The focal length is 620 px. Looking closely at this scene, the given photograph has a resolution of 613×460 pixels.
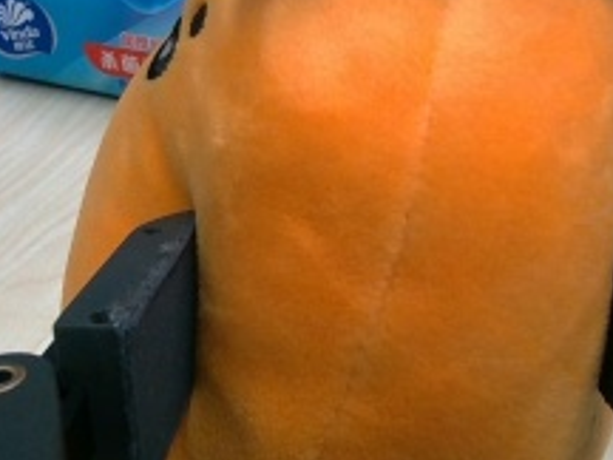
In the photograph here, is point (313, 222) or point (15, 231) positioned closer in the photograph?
point (313, 222)

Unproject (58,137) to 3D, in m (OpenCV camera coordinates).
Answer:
(-0.104, -0.039, 0.261)

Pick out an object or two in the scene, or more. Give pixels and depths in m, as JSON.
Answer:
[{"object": "orange plush toy", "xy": [373, 225], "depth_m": 0.066}]

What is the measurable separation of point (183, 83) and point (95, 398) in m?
0.039

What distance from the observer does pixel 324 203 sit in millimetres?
67

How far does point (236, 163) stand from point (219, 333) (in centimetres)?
2.1

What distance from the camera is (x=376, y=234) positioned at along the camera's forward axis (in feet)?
0.218

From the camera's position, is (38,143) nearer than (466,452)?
No

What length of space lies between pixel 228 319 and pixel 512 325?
0.033 meters

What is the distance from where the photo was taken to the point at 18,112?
0.274 metres

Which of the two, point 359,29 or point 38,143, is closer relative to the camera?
point 359,29

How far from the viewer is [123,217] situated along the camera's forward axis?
91 millimetres

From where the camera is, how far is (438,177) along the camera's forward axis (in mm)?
65

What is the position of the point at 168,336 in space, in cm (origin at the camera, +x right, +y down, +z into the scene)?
(-1.6, 1.2, 7.3)

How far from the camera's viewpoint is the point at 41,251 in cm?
21.5

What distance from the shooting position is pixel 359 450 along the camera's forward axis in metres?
0.069

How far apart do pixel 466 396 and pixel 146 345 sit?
0.116 feet

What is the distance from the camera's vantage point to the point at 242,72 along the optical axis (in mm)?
71
